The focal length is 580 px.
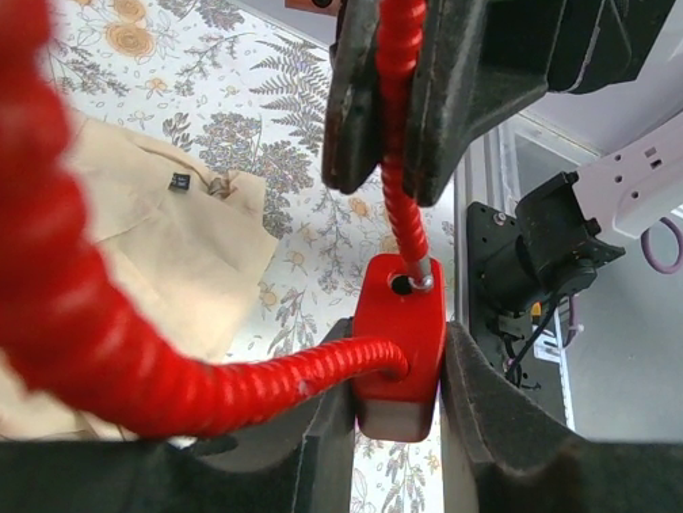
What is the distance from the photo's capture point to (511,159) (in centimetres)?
70.5

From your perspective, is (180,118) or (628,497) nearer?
(628,497)

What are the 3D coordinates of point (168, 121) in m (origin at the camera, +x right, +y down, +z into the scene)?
(-0.144, -0.114, 0.510)

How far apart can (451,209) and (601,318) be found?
21.4 cm

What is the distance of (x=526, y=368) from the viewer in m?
0.538

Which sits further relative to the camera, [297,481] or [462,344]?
[462,344]

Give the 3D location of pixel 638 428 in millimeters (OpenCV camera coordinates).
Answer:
(308, 178, 571)

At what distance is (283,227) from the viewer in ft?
1.662

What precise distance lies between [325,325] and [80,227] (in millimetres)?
431

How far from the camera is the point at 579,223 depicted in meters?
0.448

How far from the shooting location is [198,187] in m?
0.473

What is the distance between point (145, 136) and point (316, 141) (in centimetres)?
16.6

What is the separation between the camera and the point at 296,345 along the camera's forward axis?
45.5cm

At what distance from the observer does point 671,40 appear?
0.246 meters

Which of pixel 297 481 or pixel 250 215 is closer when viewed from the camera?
pixel 297 481

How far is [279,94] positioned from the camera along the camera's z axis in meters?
0.585

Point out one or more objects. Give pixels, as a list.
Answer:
- red coiled cable (8, 263)

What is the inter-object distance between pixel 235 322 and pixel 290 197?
0.152 meters
